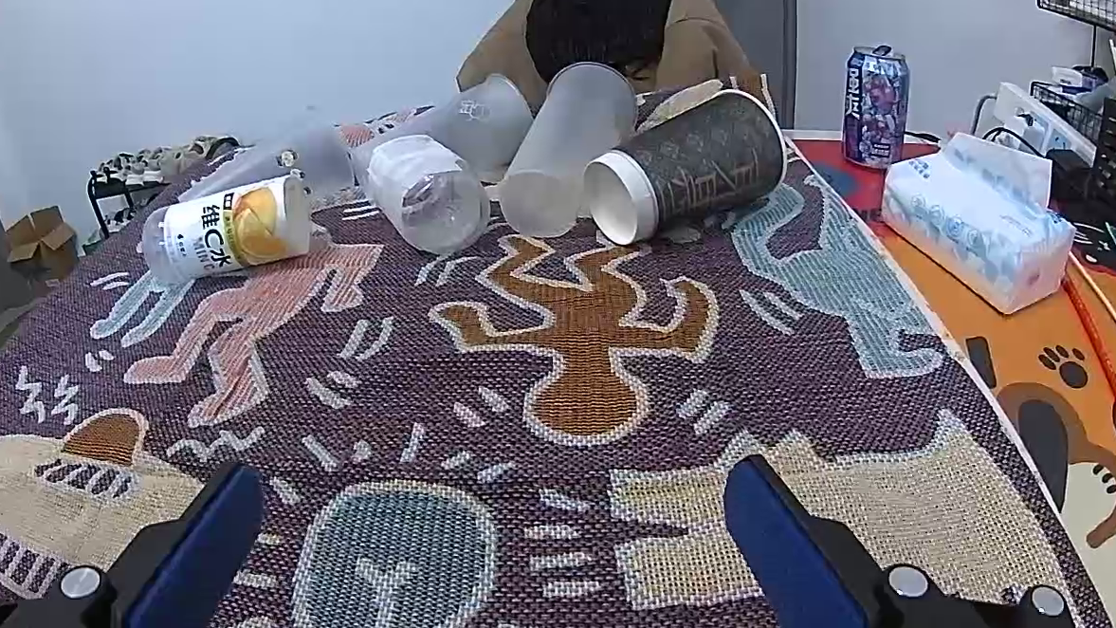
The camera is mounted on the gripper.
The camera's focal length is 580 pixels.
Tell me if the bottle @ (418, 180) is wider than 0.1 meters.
no
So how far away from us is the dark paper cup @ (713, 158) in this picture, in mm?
It's roughly 366 millimeters from the lens.
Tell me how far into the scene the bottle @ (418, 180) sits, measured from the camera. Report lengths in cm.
Roughly 38.4 centimeters from the viewpoint.
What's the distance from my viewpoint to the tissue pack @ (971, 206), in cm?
Close to 29.0 centimeters.
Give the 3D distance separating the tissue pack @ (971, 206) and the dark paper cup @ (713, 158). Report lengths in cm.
19.3 centimeters
